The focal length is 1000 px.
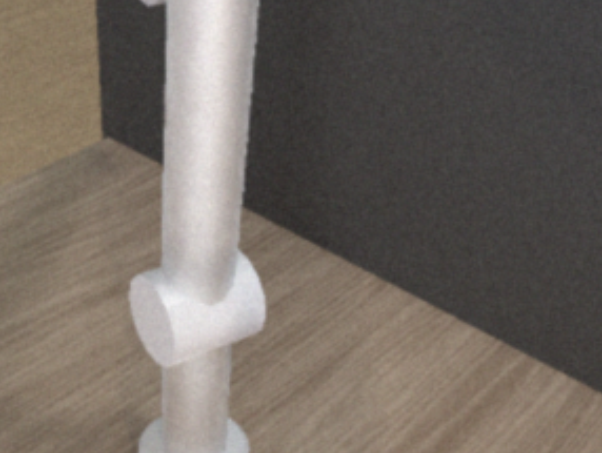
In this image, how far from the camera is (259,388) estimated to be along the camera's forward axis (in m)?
0.839

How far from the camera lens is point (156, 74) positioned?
42.50 inches

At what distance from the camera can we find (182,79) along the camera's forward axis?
1.776 feet

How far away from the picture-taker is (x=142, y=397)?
818 millimetres

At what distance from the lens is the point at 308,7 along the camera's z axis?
91.0cm

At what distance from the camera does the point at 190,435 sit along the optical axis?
0.694 metres

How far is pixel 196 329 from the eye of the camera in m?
0.627
